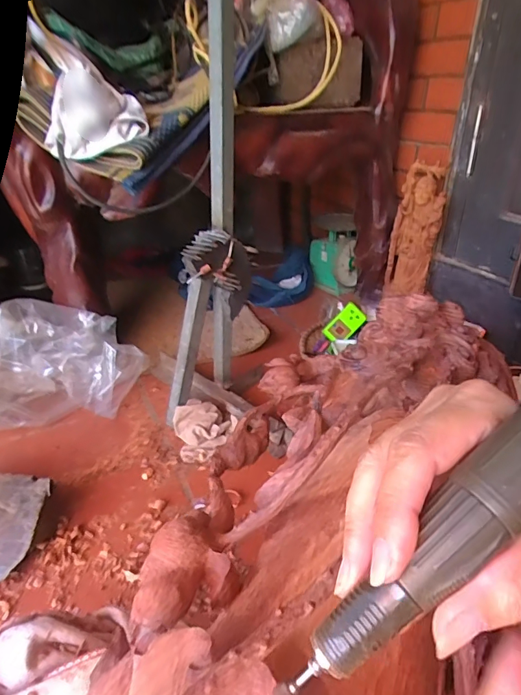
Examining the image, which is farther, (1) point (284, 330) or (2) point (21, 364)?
(1) point (284, 330)

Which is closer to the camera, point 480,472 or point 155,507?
point 480,472

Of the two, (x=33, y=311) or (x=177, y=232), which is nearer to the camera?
(x=33, y=311)

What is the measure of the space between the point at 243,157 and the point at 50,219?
1.215ft

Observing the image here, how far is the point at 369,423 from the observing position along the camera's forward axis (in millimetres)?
384

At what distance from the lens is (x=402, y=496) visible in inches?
5.74

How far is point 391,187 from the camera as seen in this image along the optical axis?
1.010 m

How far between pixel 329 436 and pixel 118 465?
49.0 centimetres

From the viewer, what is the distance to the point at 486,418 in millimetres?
163

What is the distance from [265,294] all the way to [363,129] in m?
0.451

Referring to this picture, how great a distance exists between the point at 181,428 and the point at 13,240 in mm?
809

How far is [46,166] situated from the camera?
737mm

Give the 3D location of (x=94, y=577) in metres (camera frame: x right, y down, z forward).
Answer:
(-0.204, 0.281, 0.545)

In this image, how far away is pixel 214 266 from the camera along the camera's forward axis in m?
0.646

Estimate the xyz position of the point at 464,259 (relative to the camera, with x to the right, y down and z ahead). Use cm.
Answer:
(45.4, -19.6, 98.6)

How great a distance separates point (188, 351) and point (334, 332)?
37.0 centimetres

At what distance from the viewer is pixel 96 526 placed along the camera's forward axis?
0.606 meters

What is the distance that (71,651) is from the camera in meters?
0.339

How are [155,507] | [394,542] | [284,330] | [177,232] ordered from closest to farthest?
[394,542] → [155,507] → [284,330] → [177,232]

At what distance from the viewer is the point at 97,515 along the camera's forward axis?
62.1 cm

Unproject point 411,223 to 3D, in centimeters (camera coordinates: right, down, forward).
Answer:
(33.0, -27.1, 97.0)

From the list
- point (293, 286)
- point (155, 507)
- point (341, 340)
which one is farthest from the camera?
point (293, 286)

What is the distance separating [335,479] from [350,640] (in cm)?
19.8
